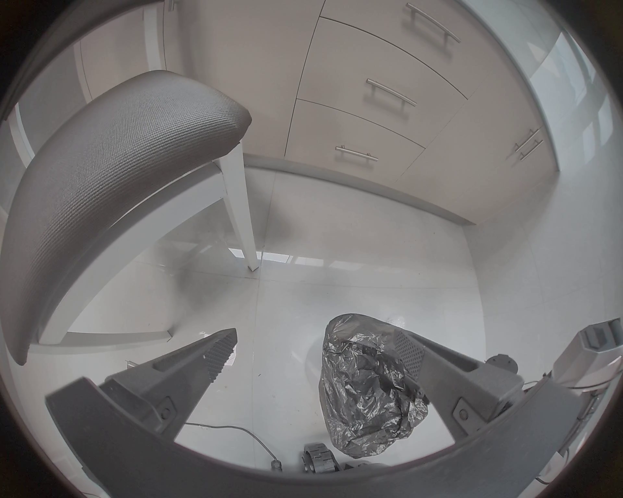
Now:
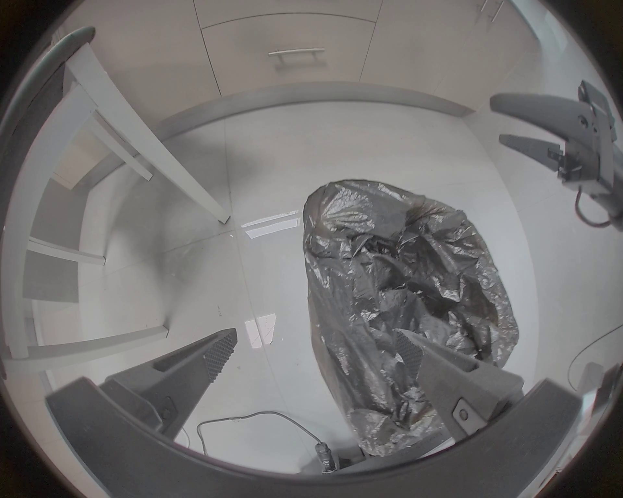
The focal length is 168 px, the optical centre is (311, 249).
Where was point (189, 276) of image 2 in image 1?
[208, 301]
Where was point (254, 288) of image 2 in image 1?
[260, 330]
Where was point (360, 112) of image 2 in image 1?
[382, 208]
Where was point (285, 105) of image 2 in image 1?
[327, 182]
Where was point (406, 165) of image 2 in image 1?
[401, 266]
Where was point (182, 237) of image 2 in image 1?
[211, 265]
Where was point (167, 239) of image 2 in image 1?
[197, 261]
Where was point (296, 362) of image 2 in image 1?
[273, 395]
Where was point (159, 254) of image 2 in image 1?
[184, 269]
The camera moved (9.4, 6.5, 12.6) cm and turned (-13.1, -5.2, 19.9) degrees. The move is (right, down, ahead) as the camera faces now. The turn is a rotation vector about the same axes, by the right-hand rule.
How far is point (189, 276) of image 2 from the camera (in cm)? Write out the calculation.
Same point in image 1: (208, 301)
Lens distortion: too large to triangulate
Depth: about 35.7 cm
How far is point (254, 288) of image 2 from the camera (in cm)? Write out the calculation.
Same point in image 1: (260, 330)
Lens distortion: too large to triangulate
Depth: about 36.5 cm
